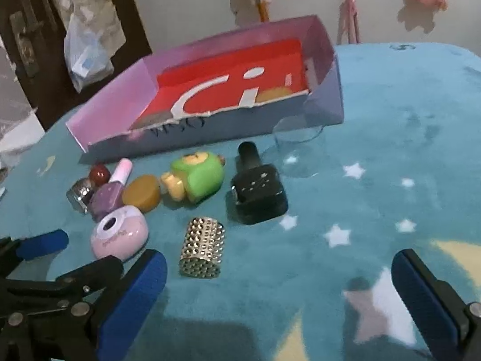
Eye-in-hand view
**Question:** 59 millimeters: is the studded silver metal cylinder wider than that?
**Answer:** no

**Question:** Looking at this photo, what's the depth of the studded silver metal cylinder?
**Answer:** approximately 144 millimeters

